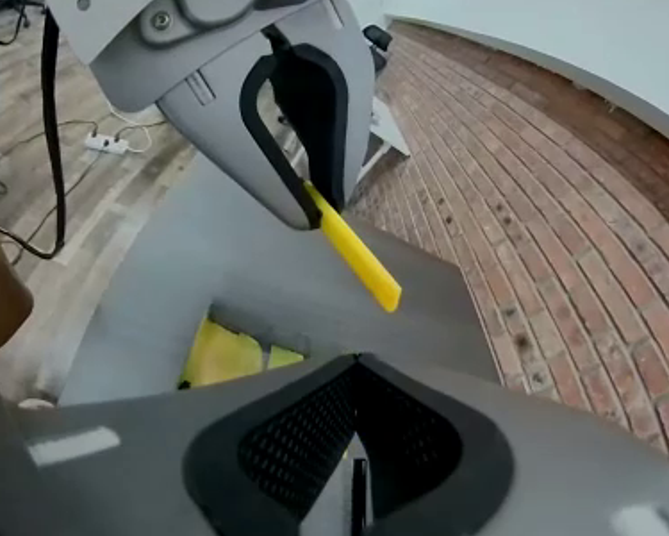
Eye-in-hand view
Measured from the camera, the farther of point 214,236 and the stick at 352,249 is point 214,236.
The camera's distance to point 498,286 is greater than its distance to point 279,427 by 62.0 cm.
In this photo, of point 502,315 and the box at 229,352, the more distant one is point 502,315.
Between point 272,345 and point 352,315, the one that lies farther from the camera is point 352,315.
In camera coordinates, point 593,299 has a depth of 45.4 cm.
